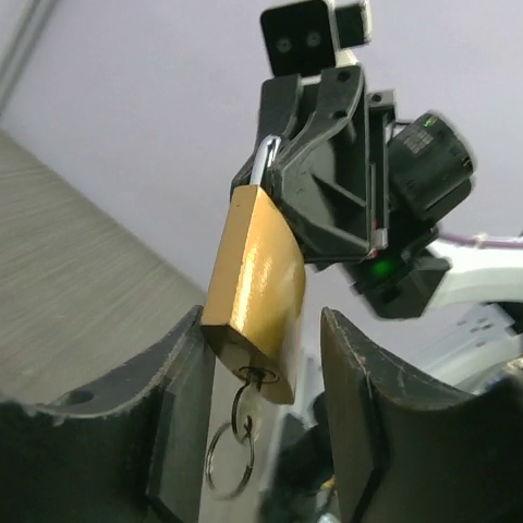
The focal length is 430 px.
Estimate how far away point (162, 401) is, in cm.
7.2
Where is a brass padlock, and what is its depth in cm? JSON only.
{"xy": [252, 315], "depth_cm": 12.0}
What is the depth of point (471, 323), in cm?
49.9
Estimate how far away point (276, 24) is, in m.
0.251
